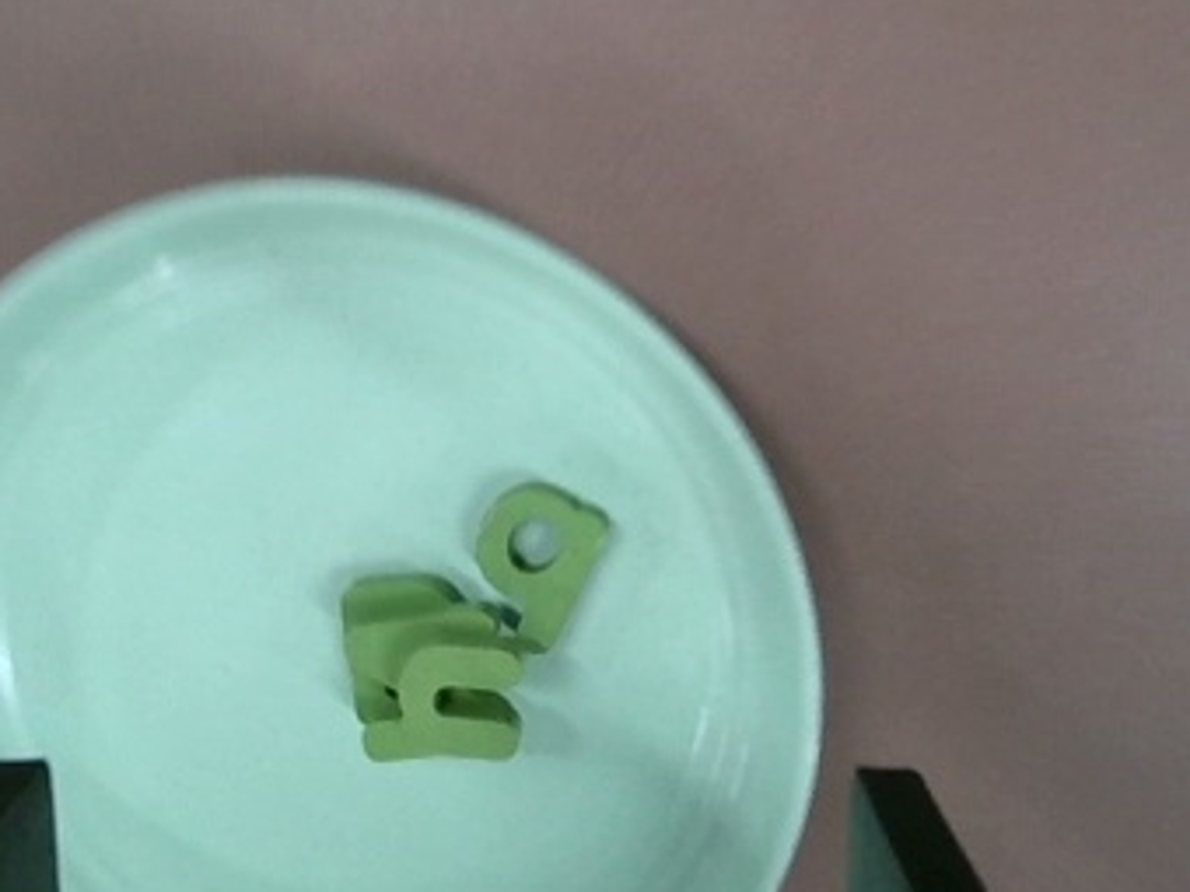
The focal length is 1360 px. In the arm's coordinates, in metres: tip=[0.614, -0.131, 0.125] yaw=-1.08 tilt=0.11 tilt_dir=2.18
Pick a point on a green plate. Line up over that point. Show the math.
Green plate: at (257, 393)
Spot straight below the gripper: (546, 575)
Offset right in the picture ≈ -0.062 m
Offset up in the picture ≈ 0.037 m
Picture right, in the arm's axes = (cos(yaw), sin(yaw)) = (cos(-1.08), sin(-1.08)) = (0.471, -0.882)
Picture up, in the arm's axes = (-sin(yaw), cos(yaw)) = (0.882, 0.471)
Move = offset right · picture right + offset up · picture up = -0.062 · (0.471, -0.882) + 0.037 · (0.882, 0.471) = (0.003, 0.072) m
Target = tip + move = (0.614, -0.131) + (0.003, 0.072) = (0.617, -0.059) m
Distance to move = √(0.003² + 0.072²) = 0.072 m
Lined up to begin with (within 0.02 m)? 0.072 ≥ 0.02, so no
